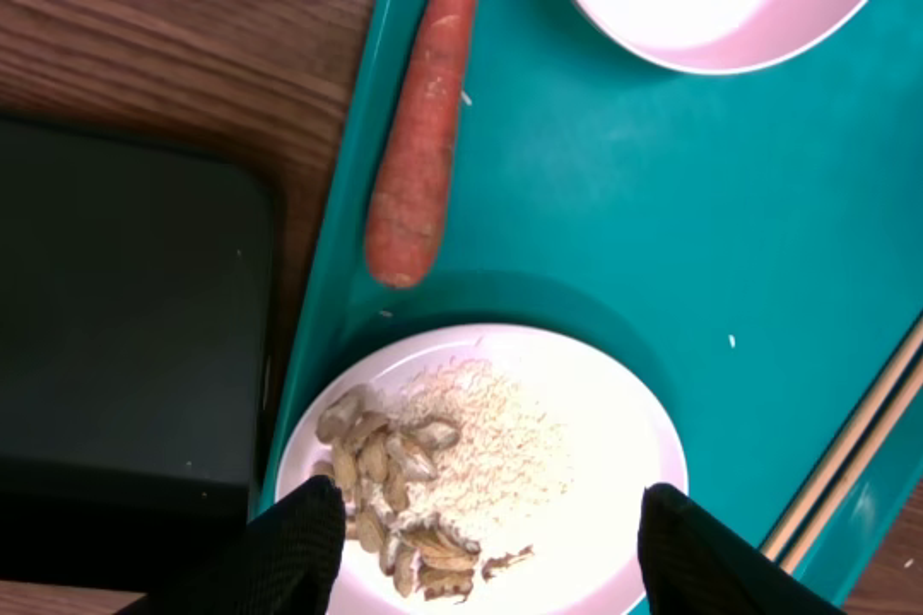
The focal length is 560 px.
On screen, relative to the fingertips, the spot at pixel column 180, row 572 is lower.
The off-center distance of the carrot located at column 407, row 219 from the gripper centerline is 3 cm left.
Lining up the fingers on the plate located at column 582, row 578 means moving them 5 cm right and 18 cm down.
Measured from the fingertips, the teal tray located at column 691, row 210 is 18 cm away.
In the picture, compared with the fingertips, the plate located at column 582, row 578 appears lower.
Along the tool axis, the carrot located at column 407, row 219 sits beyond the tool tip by 12 cm.
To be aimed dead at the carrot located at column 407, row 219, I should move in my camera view up.
